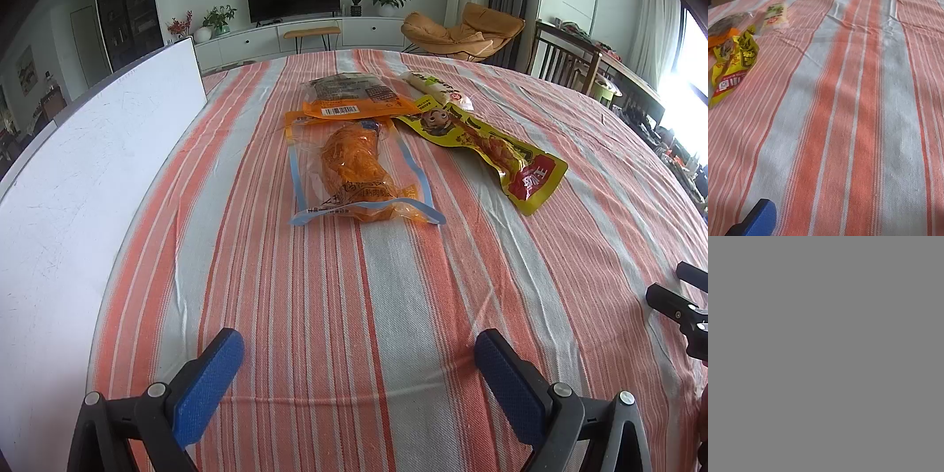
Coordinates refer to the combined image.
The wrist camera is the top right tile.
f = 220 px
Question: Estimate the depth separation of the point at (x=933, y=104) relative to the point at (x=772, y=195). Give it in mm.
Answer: 32

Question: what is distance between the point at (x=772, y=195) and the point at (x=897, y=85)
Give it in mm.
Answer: 128

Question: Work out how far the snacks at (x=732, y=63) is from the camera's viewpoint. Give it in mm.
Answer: 210

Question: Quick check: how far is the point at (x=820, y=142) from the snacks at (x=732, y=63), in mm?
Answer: 138

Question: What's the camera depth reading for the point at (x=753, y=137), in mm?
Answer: 157

